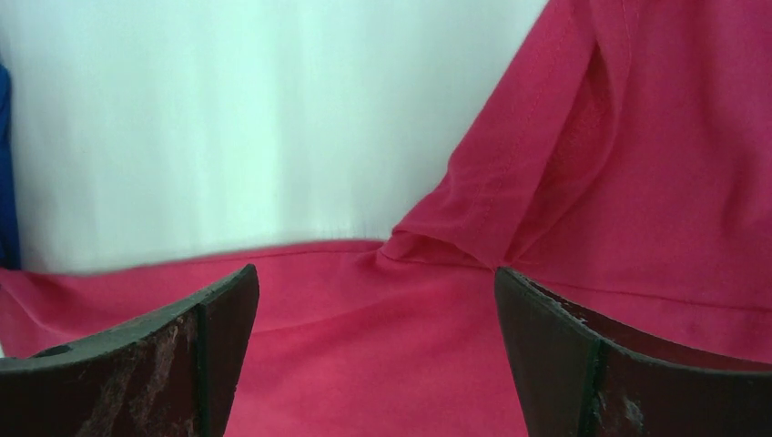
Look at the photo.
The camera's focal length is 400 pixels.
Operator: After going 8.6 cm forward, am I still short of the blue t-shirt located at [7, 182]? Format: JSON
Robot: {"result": true}
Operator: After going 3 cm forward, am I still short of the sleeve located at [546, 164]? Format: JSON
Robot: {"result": true}
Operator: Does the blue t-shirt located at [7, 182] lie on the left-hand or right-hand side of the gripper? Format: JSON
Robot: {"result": "left"}
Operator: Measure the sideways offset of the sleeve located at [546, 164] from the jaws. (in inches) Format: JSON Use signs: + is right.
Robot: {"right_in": 2.8}
